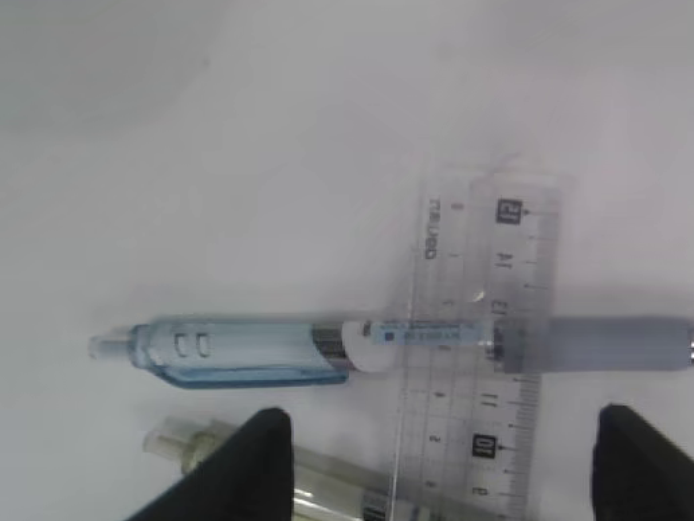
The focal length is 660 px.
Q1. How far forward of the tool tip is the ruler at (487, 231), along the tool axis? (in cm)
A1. About 4.0 cm.

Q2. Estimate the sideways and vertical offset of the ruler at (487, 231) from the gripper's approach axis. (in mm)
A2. Right 10 mm; up 30 mm.

